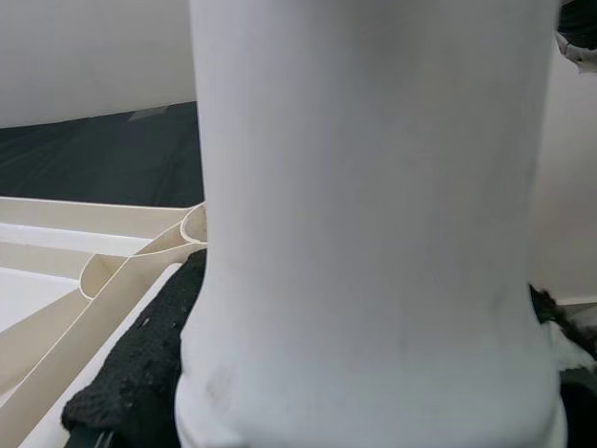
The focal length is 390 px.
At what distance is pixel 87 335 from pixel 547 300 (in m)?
0.20

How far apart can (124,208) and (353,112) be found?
0.989ft

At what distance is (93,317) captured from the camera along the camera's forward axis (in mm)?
201

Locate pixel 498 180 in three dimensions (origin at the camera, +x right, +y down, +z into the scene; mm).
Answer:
(32, -7, 61)

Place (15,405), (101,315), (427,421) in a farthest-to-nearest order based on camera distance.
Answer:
(101,315), (15,405), (427,421)

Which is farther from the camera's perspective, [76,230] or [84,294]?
[76,230]

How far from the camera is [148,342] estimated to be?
6.6cm

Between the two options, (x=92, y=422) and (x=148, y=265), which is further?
(x=148, y=265)

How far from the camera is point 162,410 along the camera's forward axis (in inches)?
2.39

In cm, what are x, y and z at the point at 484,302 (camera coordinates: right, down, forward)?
(3.2, 1.3, 6.4)

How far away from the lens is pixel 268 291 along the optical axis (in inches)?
2.45

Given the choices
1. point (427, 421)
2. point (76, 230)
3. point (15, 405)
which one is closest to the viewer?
point (427, 421)

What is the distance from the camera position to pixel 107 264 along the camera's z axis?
0.26m

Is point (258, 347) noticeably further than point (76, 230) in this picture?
No

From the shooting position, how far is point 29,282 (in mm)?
292

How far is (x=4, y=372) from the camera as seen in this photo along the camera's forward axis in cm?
21.8

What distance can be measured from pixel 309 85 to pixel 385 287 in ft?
0.11

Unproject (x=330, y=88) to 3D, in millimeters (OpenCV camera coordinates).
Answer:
(5, -19, 54)

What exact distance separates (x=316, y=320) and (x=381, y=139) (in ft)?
0.10

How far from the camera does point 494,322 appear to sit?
64 millimetres

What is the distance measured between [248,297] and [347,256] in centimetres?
1.9

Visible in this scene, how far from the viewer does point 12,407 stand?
0.16 metres

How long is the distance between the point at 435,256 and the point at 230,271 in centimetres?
3.4
